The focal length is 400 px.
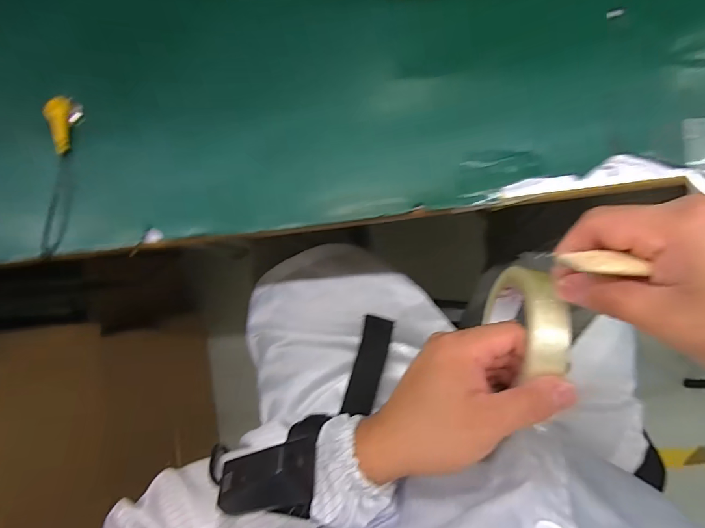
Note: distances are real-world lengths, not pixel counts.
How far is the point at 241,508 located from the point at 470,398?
6.09 inches

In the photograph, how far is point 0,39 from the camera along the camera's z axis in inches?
12.49

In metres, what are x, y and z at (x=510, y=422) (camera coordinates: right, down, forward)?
(0.092, 0.093, 0.231)

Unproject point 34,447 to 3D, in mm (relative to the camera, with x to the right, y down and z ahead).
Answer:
(-662, 382, 824)

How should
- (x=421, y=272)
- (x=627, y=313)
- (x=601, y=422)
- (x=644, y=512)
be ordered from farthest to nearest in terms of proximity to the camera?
(x=421, y=272) > (x=601, y=422) > (x=644, y=512) > (x=627, y=313)

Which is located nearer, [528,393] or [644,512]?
[528,393]

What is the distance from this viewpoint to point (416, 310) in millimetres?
466

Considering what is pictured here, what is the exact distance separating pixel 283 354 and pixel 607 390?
0.344 m

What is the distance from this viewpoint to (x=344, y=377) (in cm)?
43.4

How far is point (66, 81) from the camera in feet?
1.028

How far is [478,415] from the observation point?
9.16 inches

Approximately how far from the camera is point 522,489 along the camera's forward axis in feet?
0.825

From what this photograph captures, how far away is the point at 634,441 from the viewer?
1.293 ft

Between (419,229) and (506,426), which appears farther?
(419,229)

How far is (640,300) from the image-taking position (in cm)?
20.4

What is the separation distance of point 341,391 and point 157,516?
0.655 ft

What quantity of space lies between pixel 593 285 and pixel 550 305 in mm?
31

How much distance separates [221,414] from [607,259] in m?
1.088

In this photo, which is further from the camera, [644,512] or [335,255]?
[335,255]

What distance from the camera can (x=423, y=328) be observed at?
453 mm

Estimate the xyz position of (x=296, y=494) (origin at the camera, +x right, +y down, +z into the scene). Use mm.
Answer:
(-34, 138, 237)

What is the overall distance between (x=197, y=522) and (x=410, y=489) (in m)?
0.147

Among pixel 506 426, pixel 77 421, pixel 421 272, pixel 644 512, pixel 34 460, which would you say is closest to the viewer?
pixel 506 426
